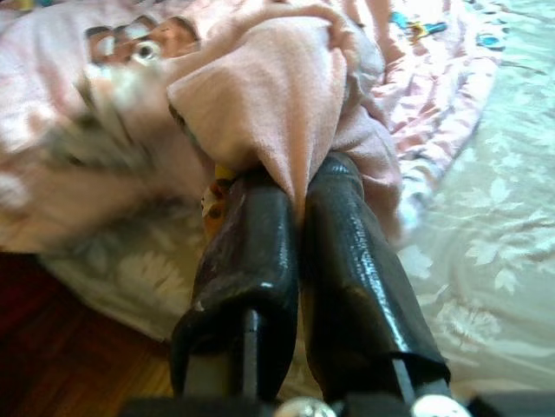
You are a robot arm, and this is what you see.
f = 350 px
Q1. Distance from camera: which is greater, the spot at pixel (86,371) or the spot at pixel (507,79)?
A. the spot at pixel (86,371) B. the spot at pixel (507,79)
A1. A

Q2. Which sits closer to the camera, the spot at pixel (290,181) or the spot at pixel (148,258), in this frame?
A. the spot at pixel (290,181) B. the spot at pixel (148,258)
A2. A

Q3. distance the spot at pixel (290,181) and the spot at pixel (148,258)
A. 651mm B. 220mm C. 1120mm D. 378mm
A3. D

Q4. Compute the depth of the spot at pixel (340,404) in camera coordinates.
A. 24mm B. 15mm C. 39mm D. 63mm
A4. D

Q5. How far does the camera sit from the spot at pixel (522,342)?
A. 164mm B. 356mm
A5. B

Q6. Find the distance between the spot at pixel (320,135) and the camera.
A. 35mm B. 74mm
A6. B

